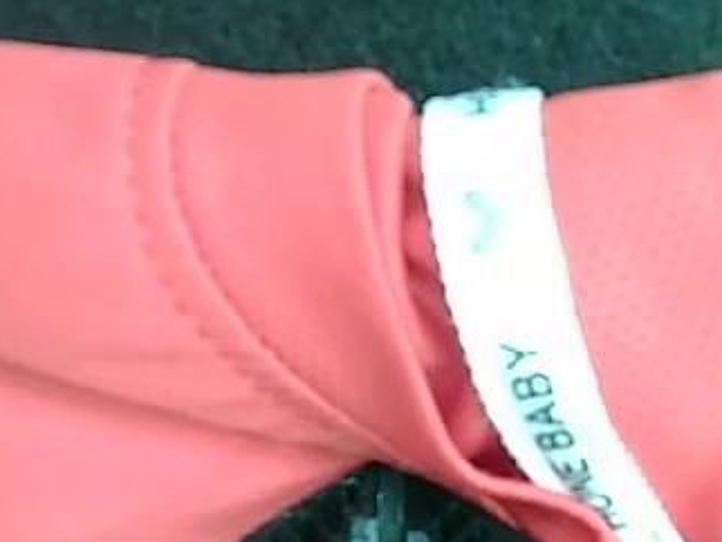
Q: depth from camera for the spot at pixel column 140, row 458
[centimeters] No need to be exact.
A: 13
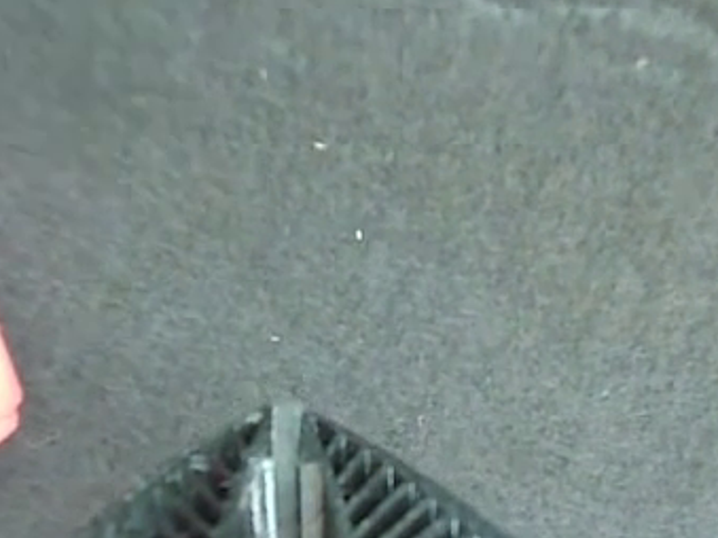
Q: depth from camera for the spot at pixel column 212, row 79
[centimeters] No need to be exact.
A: 18
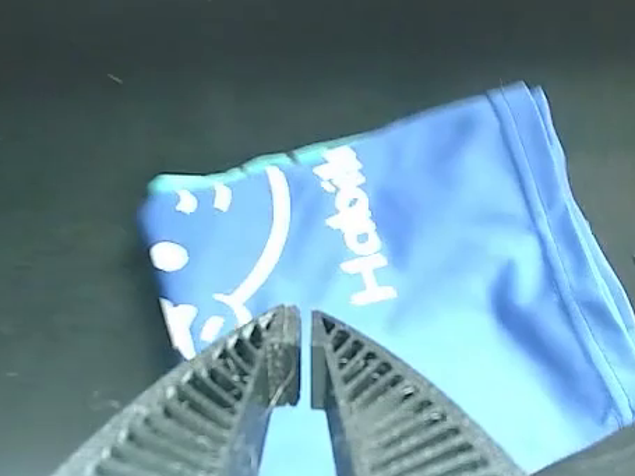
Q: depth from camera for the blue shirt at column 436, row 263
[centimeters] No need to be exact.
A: 27
